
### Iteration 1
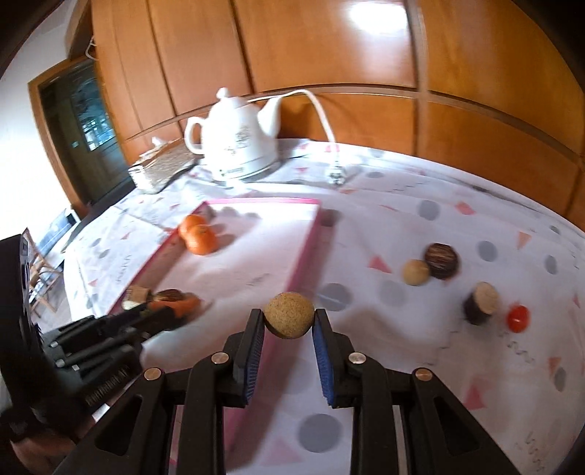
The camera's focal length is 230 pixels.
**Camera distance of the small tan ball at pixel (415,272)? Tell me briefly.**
That's 0.19 m.

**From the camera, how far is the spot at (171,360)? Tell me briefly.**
Approximately 0.17 m.


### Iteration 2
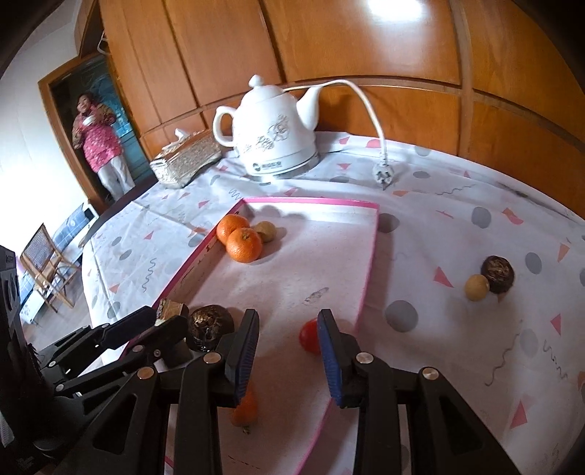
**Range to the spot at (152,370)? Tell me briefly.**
0.06 m, roughly.

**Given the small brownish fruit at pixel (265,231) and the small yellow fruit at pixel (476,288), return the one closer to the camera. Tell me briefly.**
The small yellow fruit is closest.


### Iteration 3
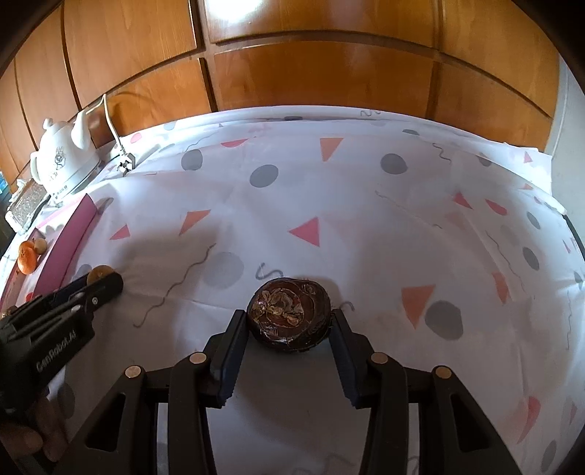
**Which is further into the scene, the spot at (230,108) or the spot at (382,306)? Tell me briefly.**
The spot at (230,108), by depth.


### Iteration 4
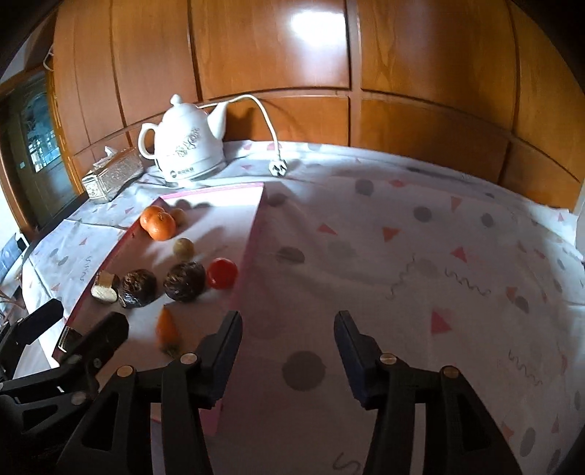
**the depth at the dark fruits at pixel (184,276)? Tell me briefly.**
0.19 m from the camera.

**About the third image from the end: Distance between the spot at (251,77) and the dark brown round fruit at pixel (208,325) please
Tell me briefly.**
0.57 m

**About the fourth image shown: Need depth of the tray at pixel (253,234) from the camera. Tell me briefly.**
Around 0.23 m.

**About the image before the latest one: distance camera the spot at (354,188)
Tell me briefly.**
About 0.19 m.

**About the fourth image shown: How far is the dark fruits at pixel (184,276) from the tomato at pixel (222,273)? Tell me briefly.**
My estimate is 0.04 m.

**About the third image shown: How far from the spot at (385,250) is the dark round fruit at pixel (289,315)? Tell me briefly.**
The distance is about 0.09 m.

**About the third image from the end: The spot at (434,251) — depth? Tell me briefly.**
The spot at (434,251) sits about 0.20 m away.

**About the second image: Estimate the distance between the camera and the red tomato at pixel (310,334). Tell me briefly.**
Estimated at 0.15 m.

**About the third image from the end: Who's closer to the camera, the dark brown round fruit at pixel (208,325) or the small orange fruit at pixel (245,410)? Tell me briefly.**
The small orange fruit is nearer.

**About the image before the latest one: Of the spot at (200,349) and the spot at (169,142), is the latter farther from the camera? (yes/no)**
yes

